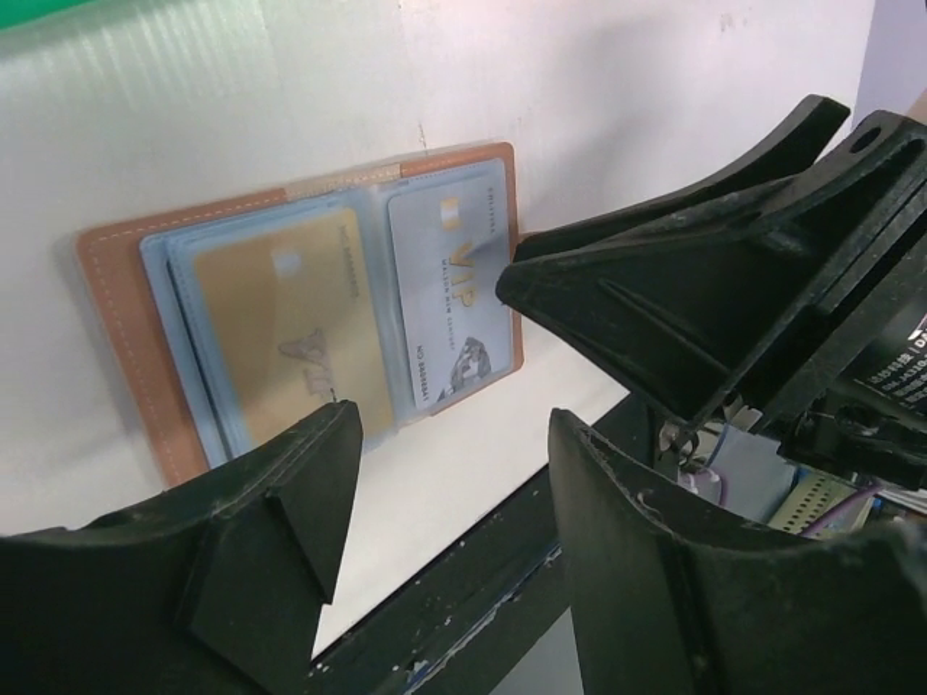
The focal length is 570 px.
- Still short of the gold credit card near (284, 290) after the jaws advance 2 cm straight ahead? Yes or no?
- Yes
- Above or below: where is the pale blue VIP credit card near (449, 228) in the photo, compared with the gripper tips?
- The pale blue VIP credit card near (449, 228) appears above the gripper tips in the photo.
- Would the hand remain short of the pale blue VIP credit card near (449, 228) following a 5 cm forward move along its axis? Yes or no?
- Yes
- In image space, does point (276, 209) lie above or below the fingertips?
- Point (276, 209) appears above the fingertips in the image.
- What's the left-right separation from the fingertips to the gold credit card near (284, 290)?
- About 5.5 cm left.
